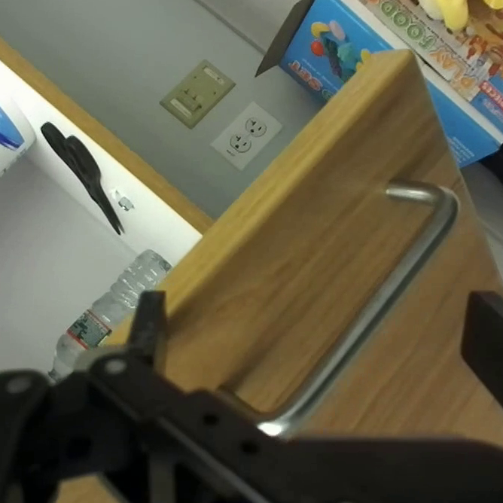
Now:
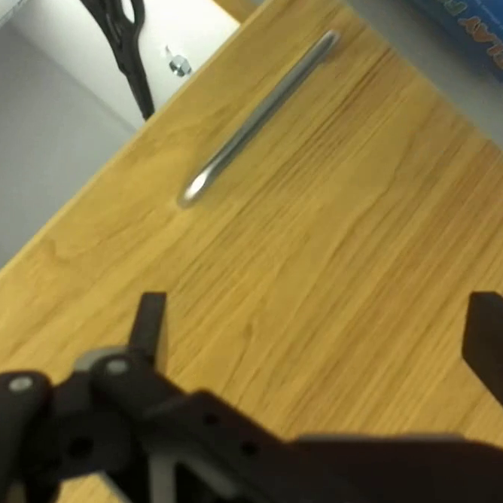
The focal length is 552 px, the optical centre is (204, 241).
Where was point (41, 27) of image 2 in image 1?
[41, 160]
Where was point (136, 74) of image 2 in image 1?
[103, 202]
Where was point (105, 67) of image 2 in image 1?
[85, 192]
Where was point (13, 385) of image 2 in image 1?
on the gripper
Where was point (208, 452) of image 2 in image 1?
on the gripper
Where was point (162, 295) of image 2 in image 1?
on the gripper
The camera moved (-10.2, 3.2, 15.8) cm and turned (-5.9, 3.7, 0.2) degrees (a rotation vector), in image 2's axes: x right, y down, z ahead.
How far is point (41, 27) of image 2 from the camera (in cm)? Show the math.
In image 1: (41, 160)
Lens distortion: small
With the camera's turn undone = (41, 160) rotated by (5.9, -3.7, -0.2) degrees = (-3, 99)
Disparity in y = 99 - 27 = 72 px
Pixels from centre = 99 - 241 = -142 px
Depth = (focal length * move down - pixels from centre * move ahead) / disparity = (552 * 3.2 - (-142) * 15.8) / 72 = (1766.4 - (-2243.6)) / 72 = 4010 / 72 = 55.7 cm
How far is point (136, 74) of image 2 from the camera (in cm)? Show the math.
In image 1: (103, 202)
Lens distortion: small
With the camera's turn undone = (103, 202) rotated by (5.9, -3.7, -0.2) degrees = (64, 144)
Disparity in x = 64 - 136 = -72 px
Pixels from centre = 64 - 204 = -140 px
Depth = (focal length * move right - pixels from centre * move ahead) / disparity = (552 * (-10.2) - (-140) * 15.8) / (-72) = (-5630.4 - (-2212)) / (-72) = -3418.4 / (-72) = 47.5 cm
